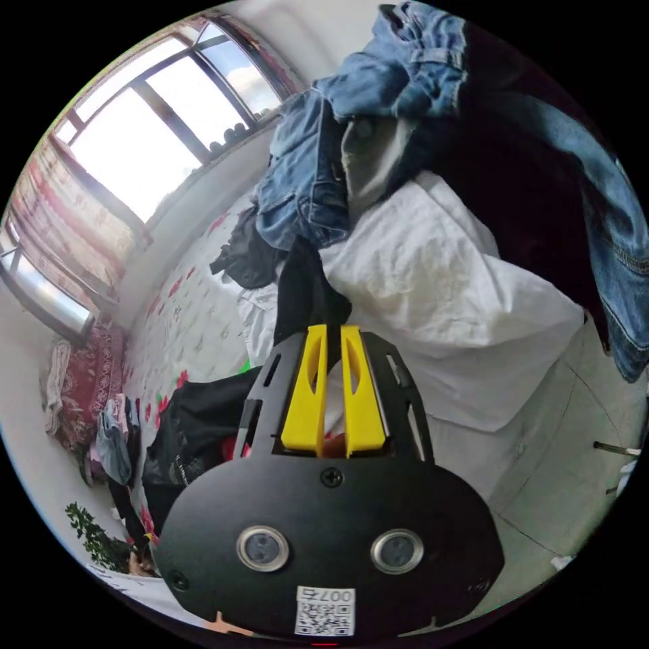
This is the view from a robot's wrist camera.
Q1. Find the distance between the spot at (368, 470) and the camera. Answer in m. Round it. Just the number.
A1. 0.05

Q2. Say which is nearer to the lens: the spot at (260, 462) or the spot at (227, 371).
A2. spot at (260, 462)

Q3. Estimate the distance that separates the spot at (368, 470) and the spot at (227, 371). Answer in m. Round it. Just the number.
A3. 0.66

